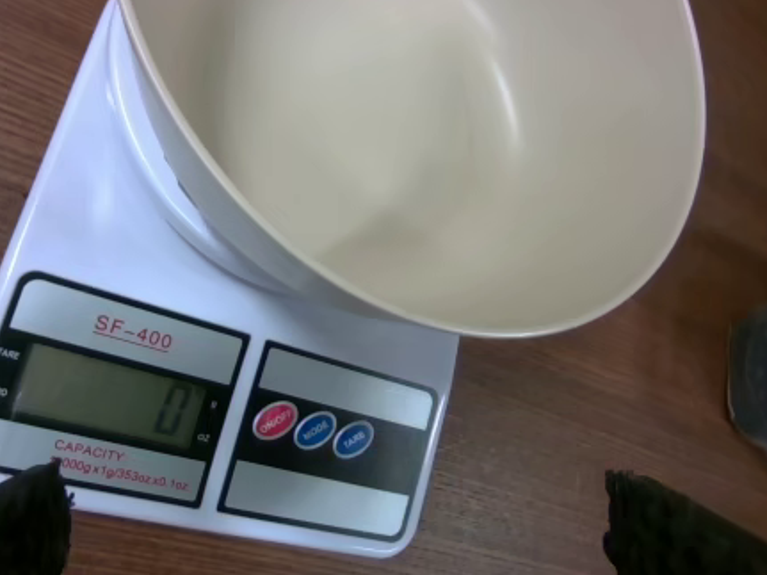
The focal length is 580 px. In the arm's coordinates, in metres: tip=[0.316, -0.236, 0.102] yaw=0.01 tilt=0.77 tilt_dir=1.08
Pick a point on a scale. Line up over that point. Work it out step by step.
Scale: at (232, 404)
Spot straight below the gripper: (218, 461)
Offset right in the picture ≈ 0.003 m
Offset up in the picture ≈ 0.017 m
Picture right, in the arm's axes = (cos(yaw), sin(yaw)) = (cos(0.01), sin(0.01)) = (1.000, 0.010)
Picture up, in the arm's axes = (-sin(yaw), cos(yaw)) = (-0.010, 1.000)
Move = offset right × picture right + offset up × picture up = 0.003 × (1.000, 0.010) + 0.017 × (-0.010, 1.000) = (0.003, 0.017) m
New position = tip + move = (0.316, -0.236) + (0.003, 0.017) = (0.319, -0.219) m
Distance to move = √(0.003² + 0.017²) = 0.017 m
Lined up to begin with (within 0.02 m)? 0.017 < 0.02, so yes
